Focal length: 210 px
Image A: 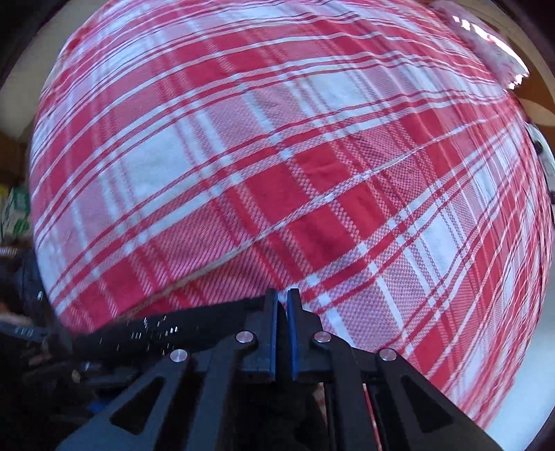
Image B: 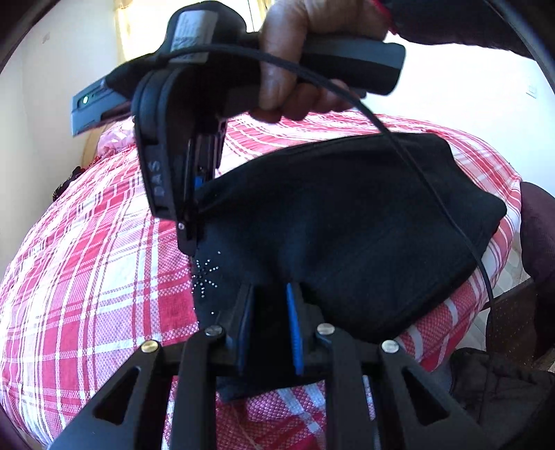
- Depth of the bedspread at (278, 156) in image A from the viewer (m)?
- 0.134 m
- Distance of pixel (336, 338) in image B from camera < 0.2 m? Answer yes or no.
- yes
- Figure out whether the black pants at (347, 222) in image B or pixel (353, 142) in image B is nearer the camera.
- the black pants at (347, 222) in image B
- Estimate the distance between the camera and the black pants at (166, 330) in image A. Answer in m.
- 0.102 m
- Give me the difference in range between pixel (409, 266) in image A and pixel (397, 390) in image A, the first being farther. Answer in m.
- 0.080 m
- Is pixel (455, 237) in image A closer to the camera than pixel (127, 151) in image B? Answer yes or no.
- yes
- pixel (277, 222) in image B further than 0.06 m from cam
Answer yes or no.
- yes
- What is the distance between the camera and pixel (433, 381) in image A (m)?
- 0.111 m
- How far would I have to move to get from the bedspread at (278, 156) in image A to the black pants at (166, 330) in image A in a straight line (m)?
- 0.128 m
